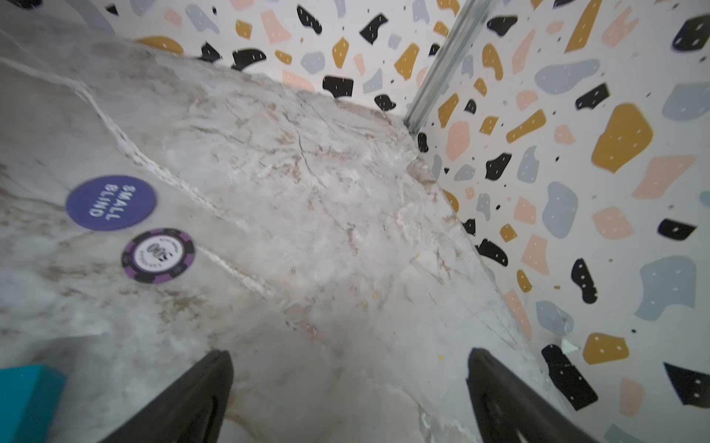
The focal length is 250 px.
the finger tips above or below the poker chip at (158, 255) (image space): below
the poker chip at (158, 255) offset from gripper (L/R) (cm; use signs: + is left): 13
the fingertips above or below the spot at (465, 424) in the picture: above
